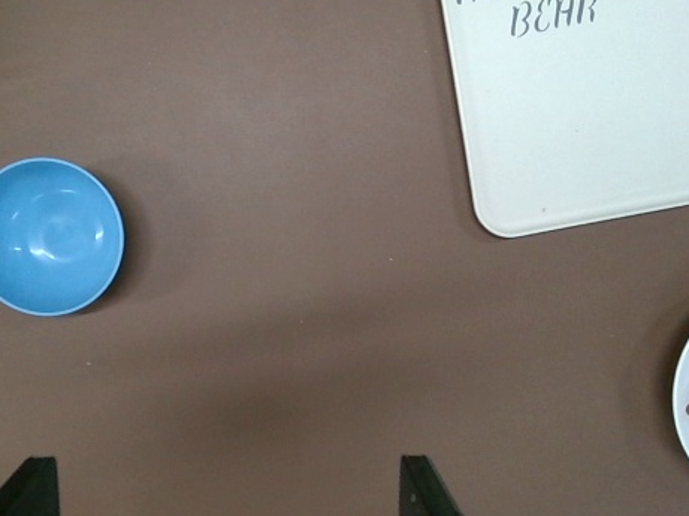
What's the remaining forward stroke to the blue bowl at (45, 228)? 36.4cm
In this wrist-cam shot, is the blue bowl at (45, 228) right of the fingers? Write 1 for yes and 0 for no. 0
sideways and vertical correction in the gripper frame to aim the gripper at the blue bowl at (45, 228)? left by 19.2cm, then up by 4.9cm
